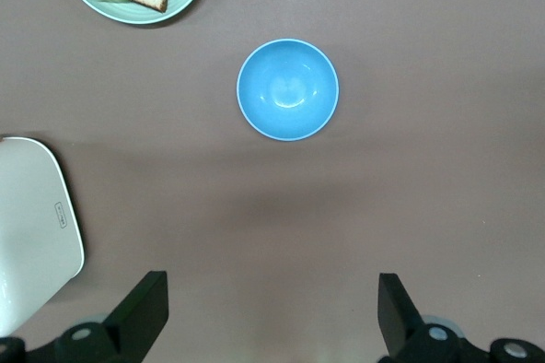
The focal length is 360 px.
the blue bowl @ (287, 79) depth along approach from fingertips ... 0.35 meters
